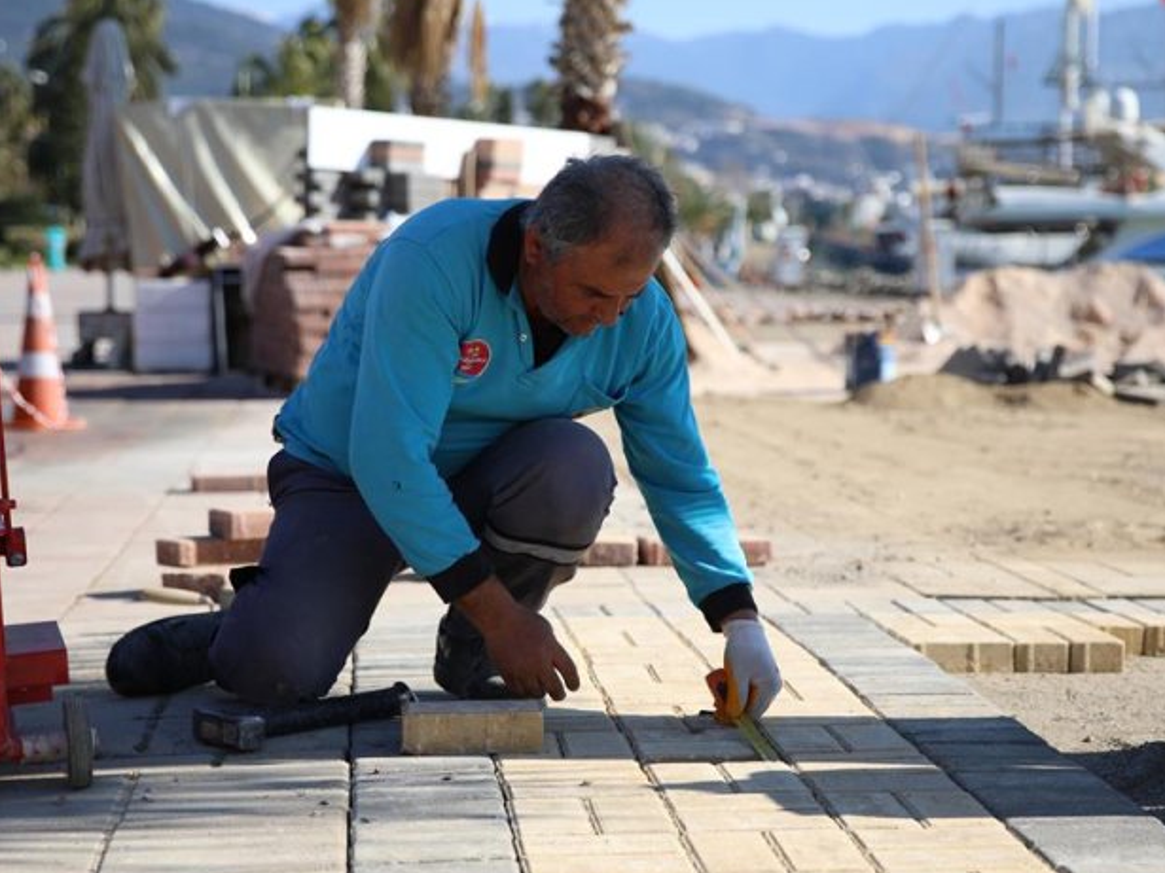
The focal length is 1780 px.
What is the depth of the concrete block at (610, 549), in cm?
620.3
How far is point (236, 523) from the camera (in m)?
6.00
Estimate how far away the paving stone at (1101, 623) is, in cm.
523.4
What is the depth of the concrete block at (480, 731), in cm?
371.5
